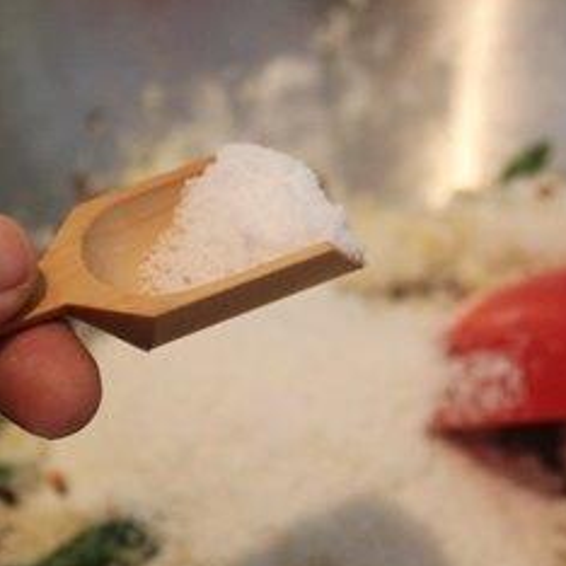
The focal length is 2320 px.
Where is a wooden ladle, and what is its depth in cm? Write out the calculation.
Position in the image: (117, 269)
Endpoints: (44, 269), (359, 264)
Size in the image = √((359 − 44)² + (269 − 264)²) = 315 px
True size ≈ 5.1 cm
Distance = focal length × true size ÷ size in the image = 2320 × 5.1 ÷ 315 = 37.6 cm
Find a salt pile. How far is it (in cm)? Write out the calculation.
Position in the image: (243, 221)
Endpoints: (141, 264), (322, 192)
Size in the image = √((322 − 141)² + (264 − 192)²) = 195 px
True size ≈ 3.2 cm
Distance = focal length × true size ÷ size in the image = 2320 × 3.2 ÷ 195 = 38.1 cm
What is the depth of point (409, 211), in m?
0.552
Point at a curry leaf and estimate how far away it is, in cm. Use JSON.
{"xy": [95, 552], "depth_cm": 46.3}
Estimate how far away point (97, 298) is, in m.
0.373
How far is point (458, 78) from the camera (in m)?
0.557
